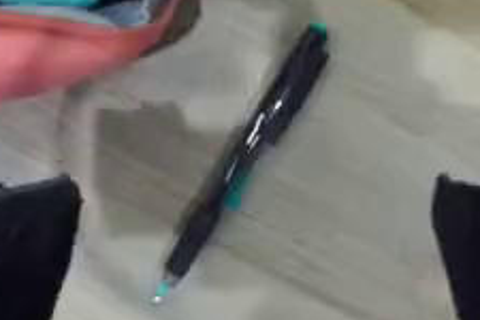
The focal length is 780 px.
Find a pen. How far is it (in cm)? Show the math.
Location: (246, 161)
Edge pixels: (154, 299), (326, 32)
Apparent size = sqrt((326 - 154)^2 + (299 - 32)^2) = 318 px
Actual size: about 14.6 cm
Distance from the camera = focal length * actual size / apparent size = 780 * 14.6 / 318 = 35.8 cm
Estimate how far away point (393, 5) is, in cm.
34.1
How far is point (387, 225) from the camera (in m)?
0.36
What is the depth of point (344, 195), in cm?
35.7
